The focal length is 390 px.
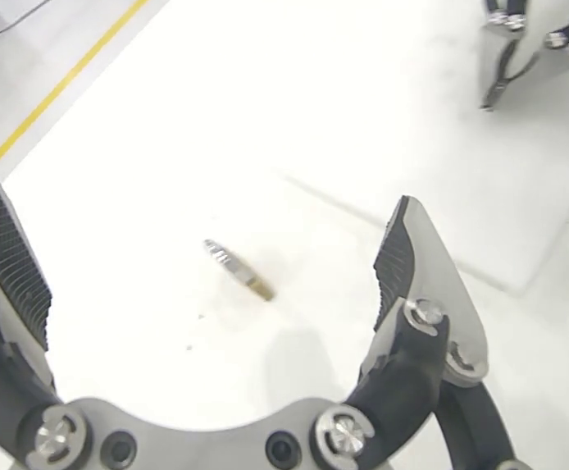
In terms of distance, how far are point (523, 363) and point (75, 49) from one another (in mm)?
2466

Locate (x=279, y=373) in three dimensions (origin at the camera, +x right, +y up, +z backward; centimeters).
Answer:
(-0.4, -8.9, -27.1)

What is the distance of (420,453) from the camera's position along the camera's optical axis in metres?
0.238

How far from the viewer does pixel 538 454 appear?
224mm

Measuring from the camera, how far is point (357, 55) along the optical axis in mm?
338

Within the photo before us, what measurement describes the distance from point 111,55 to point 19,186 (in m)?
1.732

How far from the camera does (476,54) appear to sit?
30.3 centimetres

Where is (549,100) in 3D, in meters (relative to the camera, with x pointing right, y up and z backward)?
(0.176, 0.089, -0.277)

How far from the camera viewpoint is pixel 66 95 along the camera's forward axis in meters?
1.824

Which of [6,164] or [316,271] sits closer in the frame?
[316,271]

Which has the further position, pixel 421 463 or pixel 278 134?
pixel 278 134

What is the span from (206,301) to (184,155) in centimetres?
14.3

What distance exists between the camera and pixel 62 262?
0.359 meters

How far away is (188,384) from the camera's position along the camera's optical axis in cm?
28.5

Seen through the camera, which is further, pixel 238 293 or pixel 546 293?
pixel 238 293

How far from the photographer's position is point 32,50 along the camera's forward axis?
7.145 ft

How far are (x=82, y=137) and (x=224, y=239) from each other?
243 millimetres
